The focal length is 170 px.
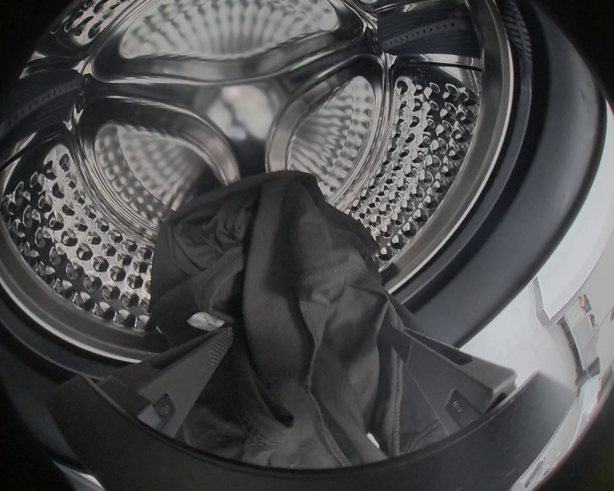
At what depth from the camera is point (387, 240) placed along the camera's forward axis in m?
0.267

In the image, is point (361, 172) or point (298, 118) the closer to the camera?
point (298, 118)

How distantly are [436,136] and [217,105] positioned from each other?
295 mm

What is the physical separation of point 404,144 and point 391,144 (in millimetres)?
30

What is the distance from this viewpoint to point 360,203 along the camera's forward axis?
33.0 centimetres

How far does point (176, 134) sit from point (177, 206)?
0.118 m

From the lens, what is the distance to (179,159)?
16.9cm

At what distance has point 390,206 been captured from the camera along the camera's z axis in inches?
10.69

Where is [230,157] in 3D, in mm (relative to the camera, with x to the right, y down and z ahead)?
(-94, -110, 182)

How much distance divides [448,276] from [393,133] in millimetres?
277

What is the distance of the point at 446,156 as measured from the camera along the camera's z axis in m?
0.175

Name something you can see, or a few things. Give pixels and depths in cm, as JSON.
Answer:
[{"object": "silver dimpled drum", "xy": [415, 166], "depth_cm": 22.5}]

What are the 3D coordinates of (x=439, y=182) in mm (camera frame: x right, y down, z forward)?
(195, -93, 194)

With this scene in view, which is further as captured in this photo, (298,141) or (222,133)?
(298,141)

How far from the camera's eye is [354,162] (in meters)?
0.321

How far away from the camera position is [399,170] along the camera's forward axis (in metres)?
0.254

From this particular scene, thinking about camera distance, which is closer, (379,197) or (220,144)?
(220,144)

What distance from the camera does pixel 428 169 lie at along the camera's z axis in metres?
0.207
